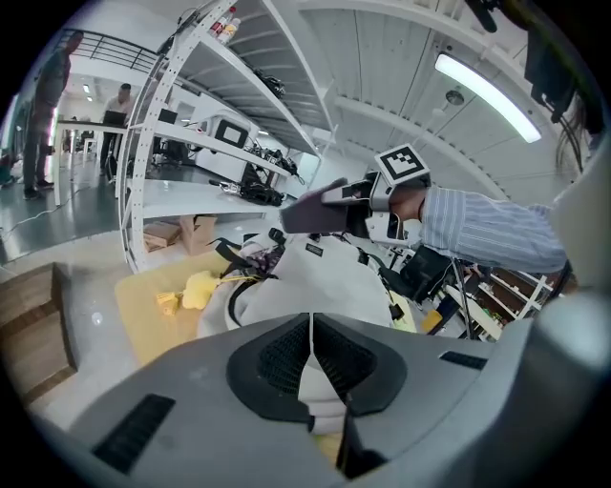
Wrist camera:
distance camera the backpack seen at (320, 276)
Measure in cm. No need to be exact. Approximately 29 centimetres
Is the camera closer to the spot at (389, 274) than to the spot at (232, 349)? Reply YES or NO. NO
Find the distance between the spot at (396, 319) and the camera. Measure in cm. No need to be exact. Approximately 29 centimetres
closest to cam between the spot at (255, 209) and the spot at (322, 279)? The spot at (322, 279)
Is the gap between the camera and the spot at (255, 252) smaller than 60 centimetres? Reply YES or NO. YES
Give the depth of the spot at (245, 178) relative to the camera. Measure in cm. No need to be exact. Approximately 380 centimetres
